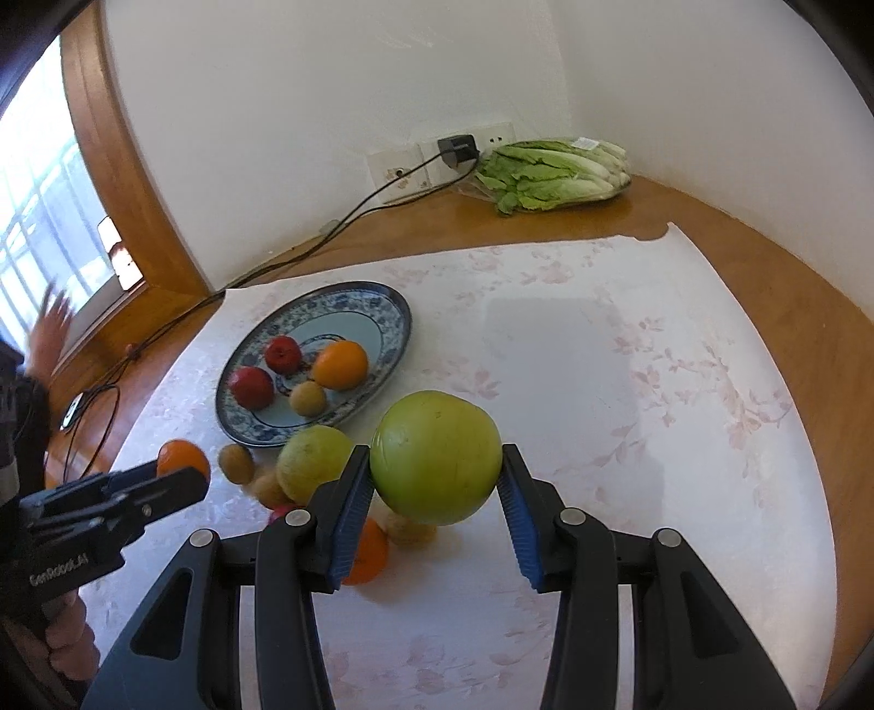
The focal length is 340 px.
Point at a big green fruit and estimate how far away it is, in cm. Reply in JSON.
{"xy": [435, 447], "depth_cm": 9.7}
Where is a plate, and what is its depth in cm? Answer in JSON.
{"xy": [368, 314], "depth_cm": 27.9}
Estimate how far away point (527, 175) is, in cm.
36.3
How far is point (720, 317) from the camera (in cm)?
18.4
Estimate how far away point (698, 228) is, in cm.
29.4
